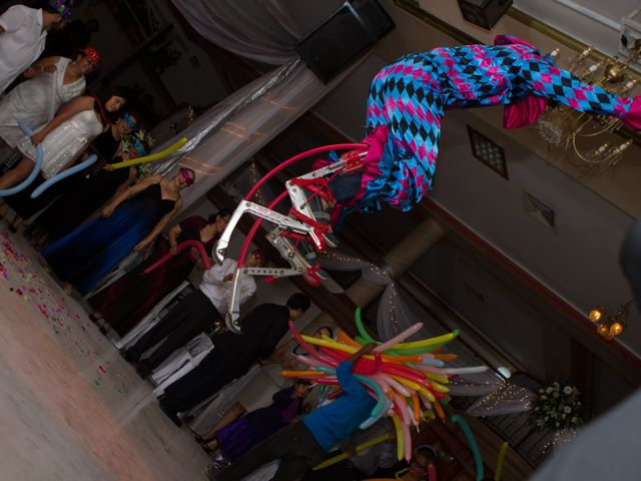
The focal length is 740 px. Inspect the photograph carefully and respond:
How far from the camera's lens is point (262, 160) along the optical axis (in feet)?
23.8

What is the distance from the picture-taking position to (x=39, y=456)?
2557 mm

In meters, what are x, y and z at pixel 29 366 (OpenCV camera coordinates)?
(-1.18, 0.51, 3.01)

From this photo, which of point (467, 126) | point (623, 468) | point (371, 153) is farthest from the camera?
point (467, 126)

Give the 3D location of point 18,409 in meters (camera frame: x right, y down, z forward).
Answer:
(-1.06, 0.59, 2.60)

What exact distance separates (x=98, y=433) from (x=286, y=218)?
1496mm

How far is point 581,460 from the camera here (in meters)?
0.65

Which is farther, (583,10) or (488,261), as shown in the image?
(488,261)

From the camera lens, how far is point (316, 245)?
2814 millimetres

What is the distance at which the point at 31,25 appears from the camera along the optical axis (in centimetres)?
380

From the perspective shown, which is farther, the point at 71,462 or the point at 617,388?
the point at 617,388

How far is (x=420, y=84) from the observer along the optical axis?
9.34 feet

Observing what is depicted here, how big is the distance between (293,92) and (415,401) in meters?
2.15

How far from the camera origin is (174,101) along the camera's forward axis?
281 inches

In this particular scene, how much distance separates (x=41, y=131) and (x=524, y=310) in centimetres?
360

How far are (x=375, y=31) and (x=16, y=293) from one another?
99.9 inches

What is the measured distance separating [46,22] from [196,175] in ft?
3.74

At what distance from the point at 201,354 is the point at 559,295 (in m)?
2.35

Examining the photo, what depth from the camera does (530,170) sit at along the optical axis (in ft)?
13.9

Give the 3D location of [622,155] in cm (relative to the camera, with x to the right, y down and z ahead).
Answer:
(140, -39, 344)

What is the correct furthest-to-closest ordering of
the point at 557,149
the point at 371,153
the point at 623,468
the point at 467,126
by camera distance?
the point at 467,126
the point at 557,149
the point at 371,153
the point at 623,468

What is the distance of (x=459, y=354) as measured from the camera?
5.64 metres

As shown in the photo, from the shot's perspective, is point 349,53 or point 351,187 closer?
point 351,187
